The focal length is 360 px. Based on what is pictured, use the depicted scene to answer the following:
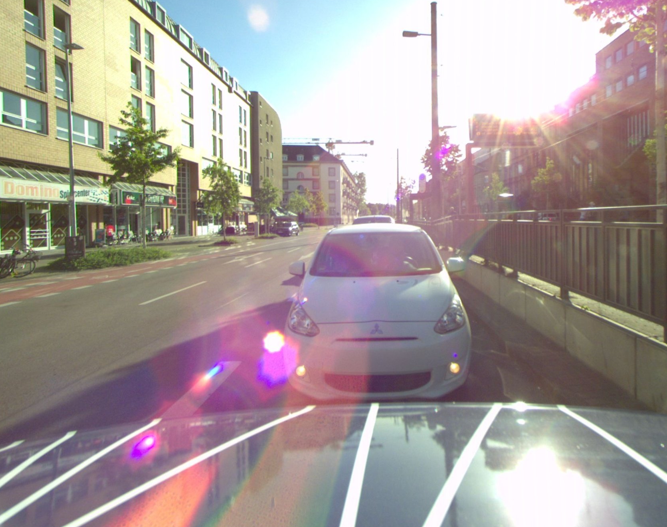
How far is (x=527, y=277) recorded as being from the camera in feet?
15.3

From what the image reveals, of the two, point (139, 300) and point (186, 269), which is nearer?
point (139, 300)

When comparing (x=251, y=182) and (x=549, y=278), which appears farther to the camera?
(x=251, y=182)

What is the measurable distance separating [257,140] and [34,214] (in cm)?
3399

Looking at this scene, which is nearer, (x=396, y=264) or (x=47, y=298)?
(x=396, y=264)

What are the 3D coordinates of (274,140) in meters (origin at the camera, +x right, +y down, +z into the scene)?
(-9.06, -20.18, 58.64)

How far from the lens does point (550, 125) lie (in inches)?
1997

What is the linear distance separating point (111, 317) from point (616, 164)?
5012cm

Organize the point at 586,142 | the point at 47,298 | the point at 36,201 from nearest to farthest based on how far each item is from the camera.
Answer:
the point at 47,298
the point at 36,201
the point at 586,142

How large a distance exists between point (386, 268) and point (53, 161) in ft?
74.5

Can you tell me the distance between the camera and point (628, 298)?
2.64 m

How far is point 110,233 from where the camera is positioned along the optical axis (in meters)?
26.8

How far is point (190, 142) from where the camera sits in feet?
126

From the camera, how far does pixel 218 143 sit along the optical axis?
40.3 metres

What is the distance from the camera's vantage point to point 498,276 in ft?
18.2

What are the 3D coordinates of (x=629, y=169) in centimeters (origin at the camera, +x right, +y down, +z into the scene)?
(3586, -1121, 3873)

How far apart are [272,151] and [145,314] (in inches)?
2134

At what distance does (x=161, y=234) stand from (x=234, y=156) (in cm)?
1695

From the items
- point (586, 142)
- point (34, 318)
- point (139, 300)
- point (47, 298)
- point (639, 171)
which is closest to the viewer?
point (34, 318)

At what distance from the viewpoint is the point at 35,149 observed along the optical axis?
19998 millimetres

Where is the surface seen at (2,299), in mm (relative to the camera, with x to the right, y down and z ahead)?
(-8079, 784, 10312)

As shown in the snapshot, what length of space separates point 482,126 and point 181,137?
31323 millimetres

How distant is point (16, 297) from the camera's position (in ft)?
34.2
